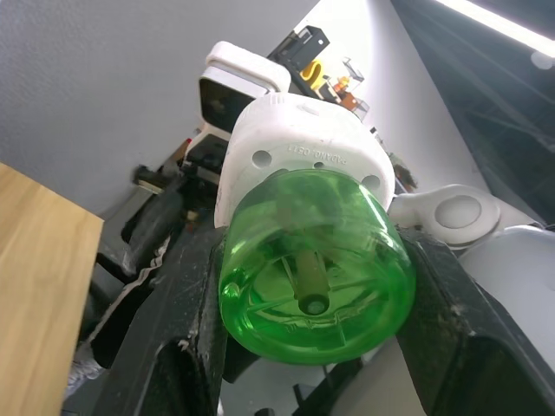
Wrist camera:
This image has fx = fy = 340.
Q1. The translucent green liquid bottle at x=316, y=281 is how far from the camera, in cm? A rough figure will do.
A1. The translucent green liquid bottle at x=316, y=281 sits about 7 cm away.

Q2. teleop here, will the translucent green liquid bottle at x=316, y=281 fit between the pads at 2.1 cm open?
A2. No.

